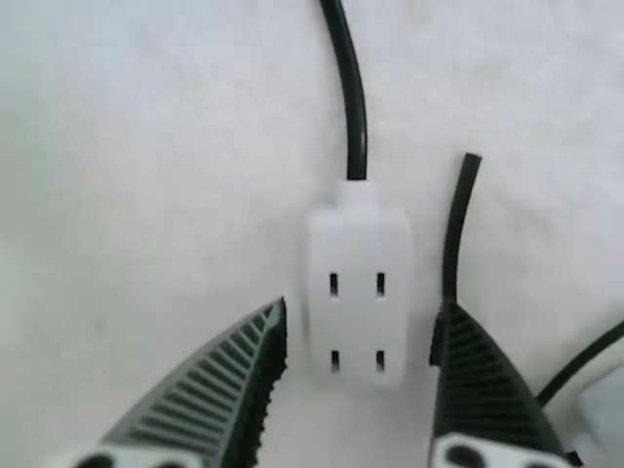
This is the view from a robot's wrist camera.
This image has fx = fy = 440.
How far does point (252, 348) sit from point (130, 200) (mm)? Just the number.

64

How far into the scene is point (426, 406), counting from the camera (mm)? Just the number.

147

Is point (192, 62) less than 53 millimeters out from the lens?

Nope.

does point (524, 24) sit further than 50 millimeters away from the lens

Yep.

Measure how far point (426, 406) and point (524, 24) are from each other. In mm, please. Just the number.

117

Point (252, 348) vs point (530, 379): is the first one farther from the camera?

Nope.

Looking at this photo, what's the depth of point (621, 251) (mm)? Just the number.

127

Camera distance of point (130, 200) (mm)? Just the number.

136

